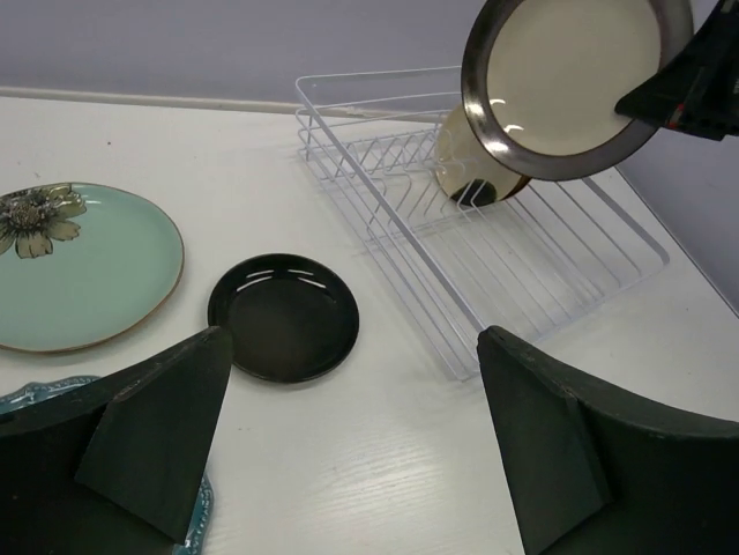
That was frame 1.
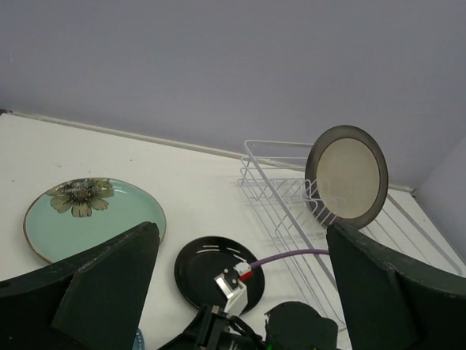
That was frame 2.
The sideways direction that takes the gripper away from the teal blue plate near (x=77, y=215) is right.
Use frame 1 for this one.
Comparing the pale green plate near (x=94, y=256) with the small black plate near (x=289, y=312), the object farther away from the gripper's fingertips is the pale green plate.
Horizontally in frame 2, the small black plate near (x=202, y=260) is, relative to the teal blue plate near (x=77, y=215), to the right.
